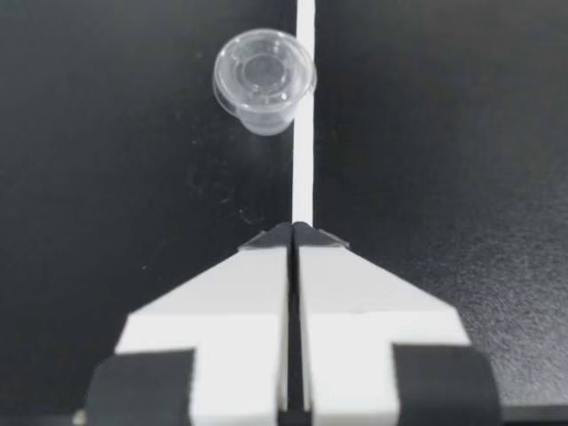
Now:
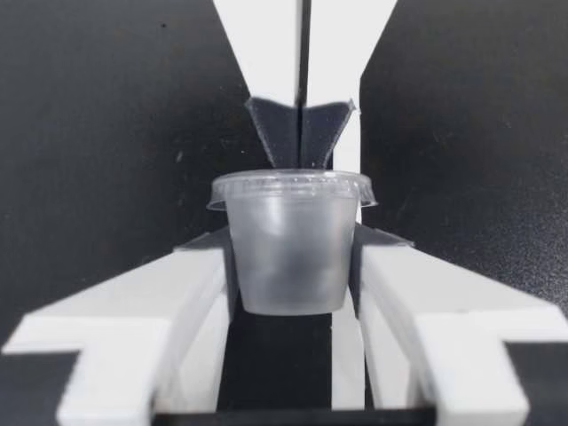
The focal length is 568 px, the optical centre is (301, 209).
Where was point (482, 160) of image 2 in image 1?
[389, 56]
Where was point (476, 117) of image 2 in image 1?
[387, 31]
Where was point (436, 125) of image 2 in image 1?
[362, 36]
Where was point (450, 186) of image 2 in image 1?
[369, 71]
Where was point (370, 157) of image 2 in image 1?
[320, 54]
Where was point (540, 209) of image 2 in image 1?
[424, 84]
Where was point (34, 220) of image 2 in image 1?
[110, 90]
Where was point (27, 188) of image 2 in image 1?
[105, 72]
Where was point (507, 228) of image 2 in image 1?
[402, 95]
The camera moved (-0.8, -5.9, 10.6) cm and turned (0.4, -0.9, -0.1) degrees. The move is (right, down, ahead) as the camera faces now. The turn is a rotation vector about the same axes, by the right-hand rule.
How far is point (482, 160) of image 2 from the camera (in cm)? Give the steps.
Match in image 1: (389, 56)
Lens distortion: small
Without the rotation = (389, 56) rotated by (-0.4, 0.9, 0.1) degrees = (398, 60)
Parallax in y = 60 - 160 = -100 px
Pixels from centre = 60 - 209 = -149 px
Depth = (focal length * move down - pixels from centre * move ahead) / parallax = (568 * (-5.9) - (-149) * 10.6) / (-100) = (-3351.2 - (-1579.4)) / (-100) = -1771.8 / (-100) = 17.7 cm
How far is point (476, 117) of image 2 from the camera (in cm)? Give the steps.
Match in image 1: (387, 31)
Lens distortion: small
Without the rotation = (387, 31) rotated by (-0.4, 0.9, 0.1) degrees = (396, 35)
Parallax in y = 35 - 117 = -82 px
Pixels from centre = 35 - 209 = -174 px
Depth = (focal length * move down - pixels from centre * move ahead) / parallax = (568 * (-5.9) - (-174) * 10.6) / (-82) = (-3351.2 - (-1844.4)) / (-82) = -1506.8 / (-82) = 18.4 cm
